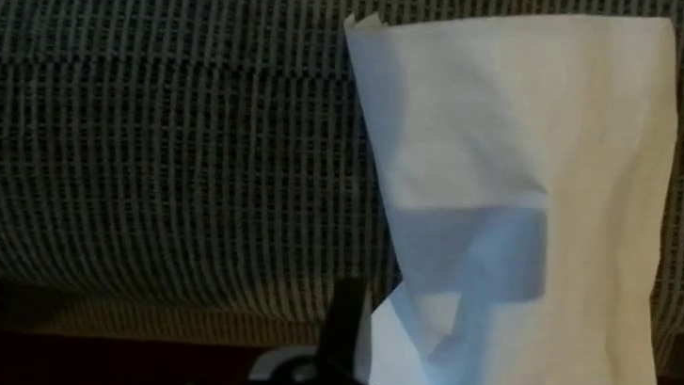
From the lens, the white paper napkin at (524,132) is about 219 millimeters away.
From the lens, the spot at (124,288) is about 312 millimeters away.
From the lens, the spot at (278,7) is about 270 millimeters away.
From the lens, the spot at (537,302) is about 230 millimeters away.
